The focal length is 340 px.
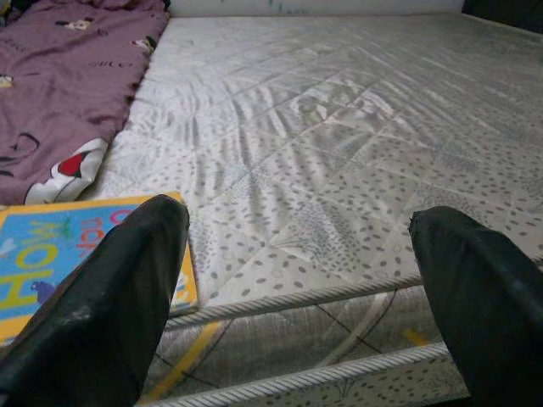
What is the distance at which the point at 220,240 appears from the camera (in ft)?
1.14

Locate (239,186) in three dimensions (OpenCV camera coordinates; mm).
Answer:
(-40, -15, 425)

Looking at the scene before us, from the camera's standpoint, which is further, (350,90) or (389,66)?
(389,66)

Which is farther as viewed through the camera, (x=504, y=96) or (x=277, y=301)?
(x=504, y=96)

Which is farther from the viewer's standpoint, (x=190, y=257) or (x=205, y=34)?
(x=205, y=34)

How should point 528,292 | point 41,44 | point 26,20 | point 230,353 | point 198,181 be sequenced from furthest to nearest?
1. point 26,20
2. point 41,44
3. point 198,181
4. point 230,353
5. point 528,292

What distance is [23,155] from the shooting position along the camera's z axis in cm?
43.1

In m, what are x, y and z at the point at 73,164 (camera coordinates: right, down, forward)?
(-0.236, -0.040, 0.408)

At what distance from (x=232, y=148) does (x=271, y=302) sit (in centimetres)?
27.2

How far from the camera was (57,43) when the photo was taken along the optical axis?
844mm

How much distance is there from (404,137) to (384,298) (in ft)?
1.03

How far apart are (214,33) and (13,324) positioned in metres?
1.05

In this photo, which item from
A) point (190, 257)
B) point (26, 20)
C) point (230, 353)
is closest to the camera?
point (230, 353)

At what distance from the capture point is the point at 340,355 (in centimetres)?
29.9

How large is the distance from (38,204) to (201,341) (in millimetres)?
237

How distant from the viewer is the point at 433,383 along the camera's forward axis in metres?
0.35

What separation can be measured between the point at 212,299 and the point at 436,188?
11.94 inches

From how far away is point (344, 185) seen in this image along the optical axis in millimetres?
428

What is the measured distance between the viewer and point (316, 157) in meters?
0.48

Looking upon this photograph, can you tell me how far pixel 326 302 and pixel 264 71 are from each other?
635 mm

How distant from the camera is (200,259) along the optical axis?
327 millimetres

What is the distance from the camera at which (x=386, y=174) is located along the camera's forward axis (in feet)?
1.48

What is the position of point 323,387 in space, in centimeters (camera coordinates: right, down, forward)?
(4.6, 17.0, 31.1)
